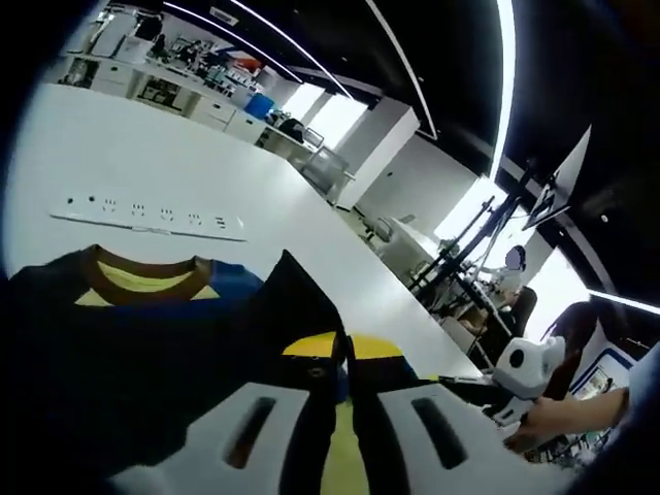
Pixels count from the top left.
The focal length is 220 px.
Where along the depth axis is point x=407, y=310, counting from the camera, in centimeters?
roughly 47.7 centimeters
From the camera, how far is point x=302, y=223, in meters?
roughly 0.483 meters
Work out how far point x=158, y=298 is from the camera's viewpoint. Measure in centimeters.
roughly 12.9 centimeters
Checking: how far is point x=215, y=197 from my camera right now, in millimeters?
roughly 318 millimeters
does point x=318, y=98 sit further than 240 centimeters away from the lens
yep
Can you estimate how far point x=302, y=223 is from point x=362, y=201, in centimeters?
roughly 459.0 centimeters
